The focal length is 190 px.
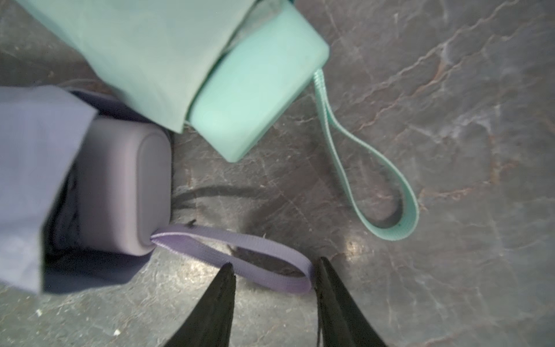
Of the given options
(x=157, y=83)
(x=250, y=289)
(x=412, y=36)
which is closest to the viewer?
(x=157, y=83)

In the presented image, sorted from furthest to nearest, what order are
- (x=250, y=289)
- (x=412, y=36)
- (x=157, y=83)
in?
(x=250, y=289)
(x=412, y=36)
(x=157, y=83)

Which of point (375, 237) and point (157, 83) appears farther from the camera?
point (375, 237)

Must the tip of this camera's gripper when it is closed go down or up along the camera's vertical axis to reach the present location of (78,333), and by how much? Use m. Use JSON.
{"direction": "down", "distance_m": 0.045}

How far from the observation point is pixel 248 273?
0.099m

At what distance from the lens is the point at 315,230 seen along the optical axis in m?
0.096

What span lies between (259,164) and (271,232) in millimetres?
33

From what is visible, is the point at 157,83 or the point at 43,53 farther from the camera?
the point at 43,53

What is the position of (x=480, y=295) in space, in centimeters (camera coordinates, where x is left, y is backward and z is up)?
(-9.8, -9.2, -5.6)

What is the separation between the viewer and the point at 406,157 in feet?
0.287

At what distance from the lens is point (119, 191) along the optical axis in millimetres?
72

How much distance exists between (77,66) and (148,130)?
0.064m

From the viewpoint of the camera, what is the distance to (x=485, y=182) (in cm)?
8.5

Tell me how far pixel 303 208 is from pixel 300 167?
1.9 centimetres

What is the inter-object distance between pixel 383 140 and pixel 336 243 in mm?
51

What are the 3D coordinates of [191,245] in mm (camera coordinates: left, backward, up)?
(40, -96, -36)

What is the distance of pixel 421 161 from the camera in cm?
8.7

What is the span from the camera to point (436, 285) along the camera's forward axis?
0.093 m

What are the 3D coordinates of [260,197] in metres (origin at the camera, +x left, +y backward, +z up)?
(0.006, -0.095, -0.013)

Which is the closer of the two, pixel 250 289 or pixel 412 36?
pixel 412 36

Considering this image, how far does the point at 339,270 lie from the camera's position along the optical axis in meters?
0.097

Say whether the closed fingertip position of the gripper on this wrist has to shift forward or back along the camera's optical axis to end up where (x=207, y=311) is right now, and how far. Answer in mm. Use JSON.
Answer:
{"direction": "back", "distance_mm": 29}

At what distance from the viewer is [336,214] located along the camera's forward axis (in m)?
0.094

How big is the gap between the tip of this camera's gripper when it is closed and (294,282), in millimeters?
12

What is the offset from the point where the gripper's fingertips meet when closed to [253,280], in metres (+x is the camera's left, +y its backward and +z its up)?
(0.011, -0.005, -0.003)

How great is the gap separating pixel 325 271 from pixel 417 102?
7.9 cm

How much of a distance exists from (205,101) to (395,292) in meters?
0.118
